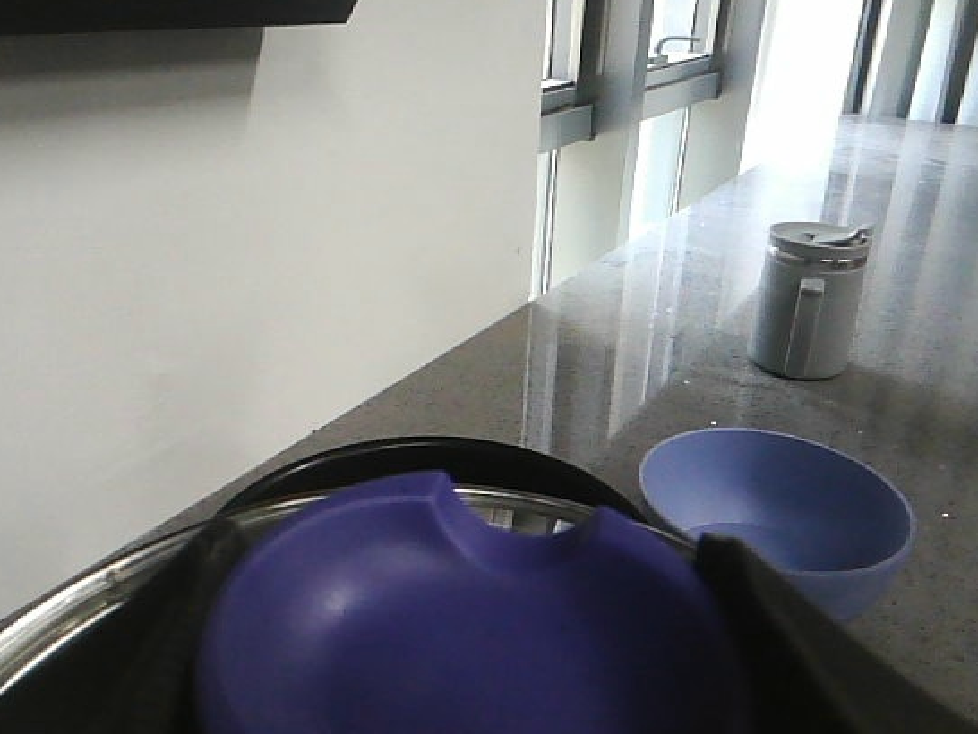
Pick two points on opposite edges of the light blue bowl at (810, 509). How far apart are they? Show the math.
True size ≈ 14.8 cm
Opposite edges: (669, 439), (898, 568)
Size in the image = √((898 - 669)² + (568 - 439)²) = 263 px
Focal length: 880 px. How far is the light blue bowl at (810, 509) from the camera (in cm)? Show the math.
Depth = focal length × true size / size in the image = 880 × 14.8 / 263 = 49.5 cm
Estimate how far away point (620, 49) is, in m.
1.604
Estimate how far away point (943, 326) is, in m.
0.898
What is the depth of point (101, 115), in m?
0.436
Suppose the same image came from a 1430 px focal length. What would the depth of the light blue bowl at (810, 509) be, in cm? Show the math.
Depth = focal length × true size / size in the image = 1430 × 14.8 / 263 = 80.5 cm
